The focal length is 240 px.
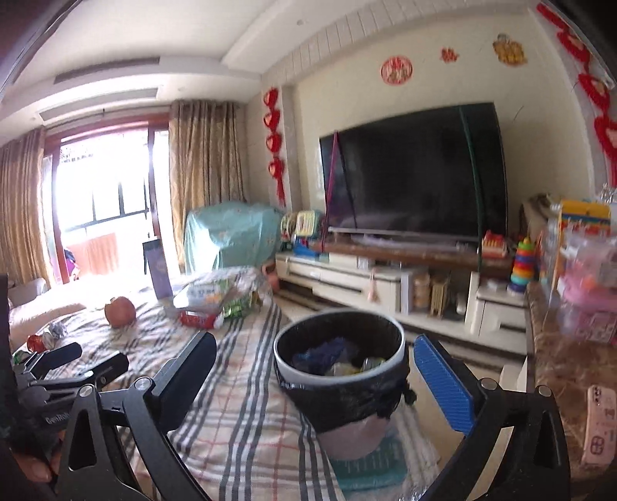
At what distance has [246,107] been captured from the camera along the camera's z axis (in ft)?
8.470

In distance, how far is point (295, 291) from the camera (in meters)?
1.971

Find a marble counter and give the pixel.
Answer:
(559,370)

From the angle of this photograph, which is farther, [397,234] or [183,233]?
[183,233]

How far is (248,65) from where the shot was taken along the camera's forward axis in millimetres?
1792

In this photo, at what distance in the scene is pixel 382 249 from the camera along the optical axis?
49.36 inches

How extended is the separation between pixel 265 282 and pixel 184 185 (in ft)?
7.123

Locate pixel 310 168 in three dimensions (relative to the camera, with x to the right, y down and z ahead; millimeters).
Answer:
(-26, -870, 2033)

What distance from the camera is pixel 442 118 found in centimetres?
91.9

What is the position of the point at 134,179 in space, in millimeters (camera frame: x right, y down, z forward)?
(-2981, -1426, 2929)

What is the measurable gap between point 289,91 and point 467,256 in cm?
216.8

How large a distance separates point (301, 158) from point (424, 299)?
1662 millimetres

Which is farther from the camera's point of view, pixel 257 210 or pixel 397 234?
pixel 257 210

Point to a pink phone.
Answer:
[599,427]

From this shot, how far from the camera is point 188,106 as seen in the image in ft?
6.861

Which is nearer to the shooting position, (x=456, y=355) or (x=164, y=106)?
(x=456, y=355)

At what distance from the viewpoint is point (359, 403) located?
249mm

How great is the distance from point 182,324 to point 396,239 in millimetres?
1235

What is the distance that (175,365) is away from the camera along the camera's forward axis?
76 mm
